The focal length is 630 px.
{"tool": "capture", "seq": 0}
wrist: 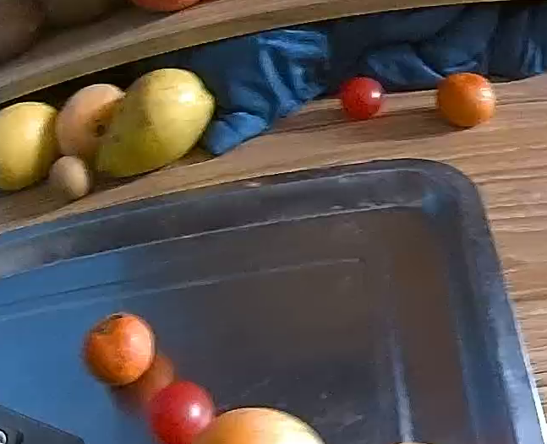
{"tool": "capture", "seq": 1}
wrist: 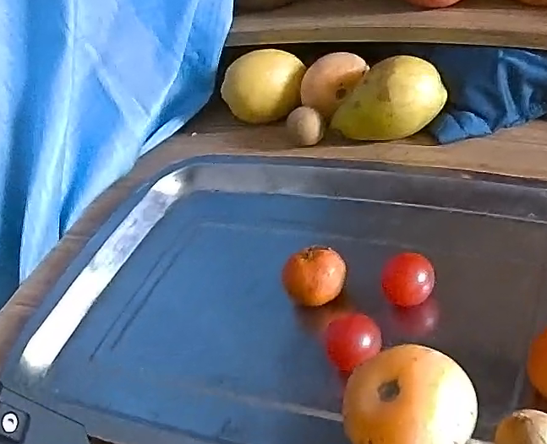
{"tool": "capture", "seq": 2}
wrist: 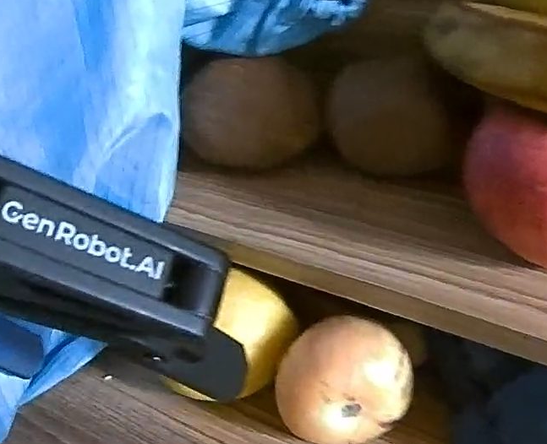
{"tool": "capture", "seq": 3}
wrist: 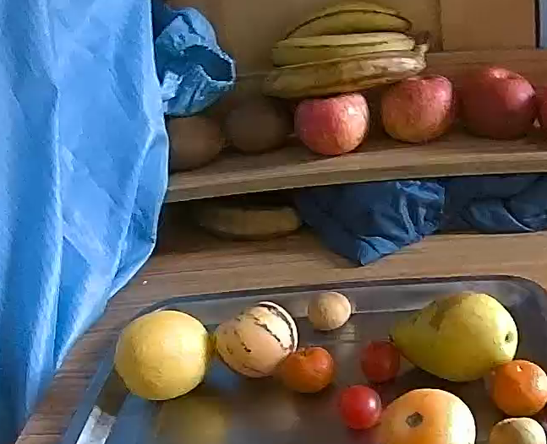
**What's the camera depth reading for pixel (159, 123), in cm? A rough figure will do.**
53

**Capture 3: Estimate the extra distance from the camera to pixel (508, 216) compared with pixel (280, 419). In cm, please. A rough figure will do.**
15

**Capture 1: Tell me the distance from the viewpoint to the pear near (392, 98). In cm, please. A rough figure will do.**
38

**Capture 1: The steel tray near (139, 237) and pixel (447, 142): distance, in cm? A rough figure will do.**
20

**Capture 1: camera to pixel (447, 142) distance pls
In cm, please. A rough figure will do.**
39

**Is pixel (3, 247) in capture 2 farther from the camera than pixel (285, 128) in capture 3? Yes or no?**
no

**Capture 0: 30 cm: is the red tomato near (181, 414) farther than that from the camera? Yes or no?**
no

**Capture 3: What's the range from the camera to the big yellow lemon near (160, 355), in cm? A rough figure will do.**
36

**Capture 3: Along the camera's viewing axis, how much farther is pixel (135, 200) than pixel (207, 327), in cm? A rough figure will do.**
8

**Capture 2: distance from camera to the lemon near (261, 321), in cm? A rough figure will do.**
24

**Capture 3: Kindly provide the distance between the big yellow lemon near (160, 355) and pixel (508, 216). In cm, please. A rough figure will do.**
31

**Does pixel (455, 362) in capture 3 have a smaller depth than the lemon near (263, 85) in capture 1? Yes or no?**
yes

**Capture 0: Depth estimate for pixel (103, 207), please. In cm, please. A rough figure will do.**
36

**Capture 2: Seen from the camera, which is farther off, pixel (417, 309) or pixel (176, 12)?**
pixel (176, 12)

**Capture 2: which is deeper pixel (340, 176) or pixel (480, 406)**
pixel (340, 176)

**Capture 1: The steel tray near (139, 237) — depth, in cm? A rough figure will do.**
38

